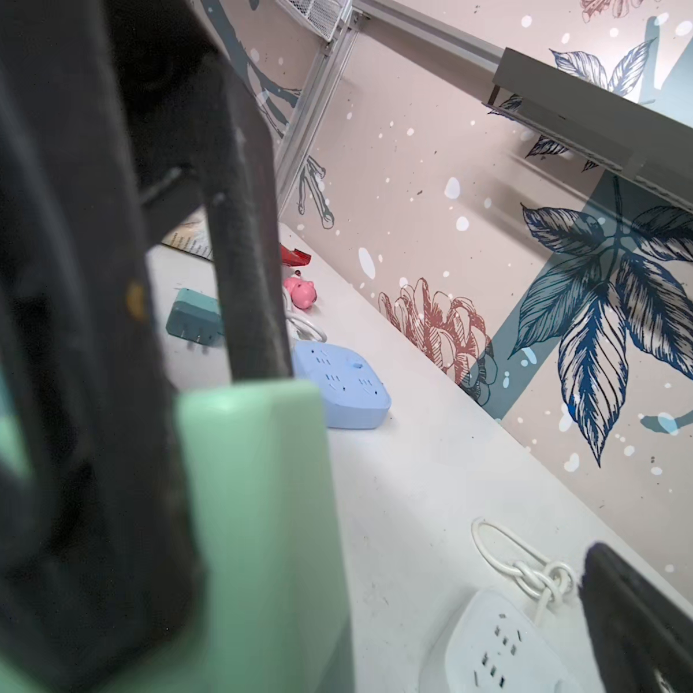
### L/R offset to the white plug from the tips? Use centimetres.
right by 6.2

### The blue socket block @ (x=352, y=391) — how far ahead of the fingertips along the approach axis? Use centimetres.
25.8

### Looking at this photo, what's the depth of the white plug? Use centimetres.
23.4

### To get the white plug straight ahead of the gripper, up or down in its camera view?
down

### Do I correct left or right to get aligned with the blue socket block @ (x=352, y=391)?
left

